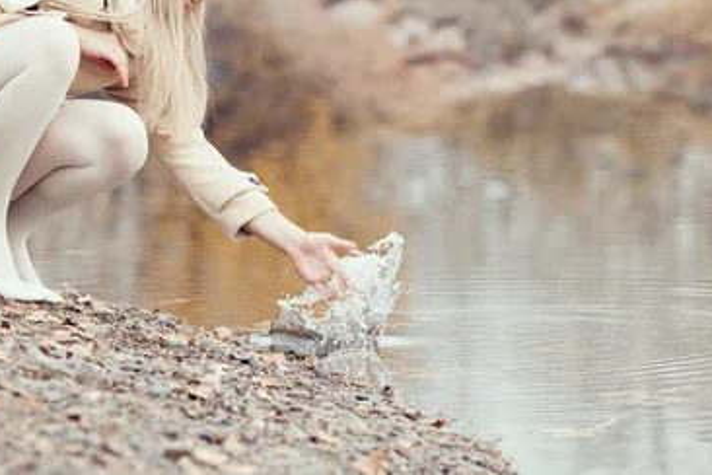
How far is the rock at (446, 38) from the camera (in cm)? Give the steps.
Edge pixels: (426, 38), (466, 38)
Physical size ≈ 37.1 cm
Apparent size = 466 - 426 = 40 px
Focal length ≈ 2030 px
Distance from the camera = focal length · physical size / apparent size = 2030 · 37.1 / 40 = 1882.8 cm
